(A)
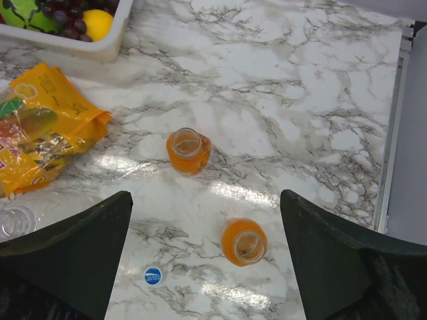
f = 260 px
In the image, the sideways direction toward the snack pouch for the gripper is left.
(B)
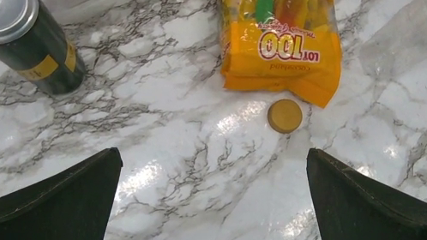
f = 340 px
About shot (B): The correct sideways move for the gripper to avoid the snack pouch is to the left.
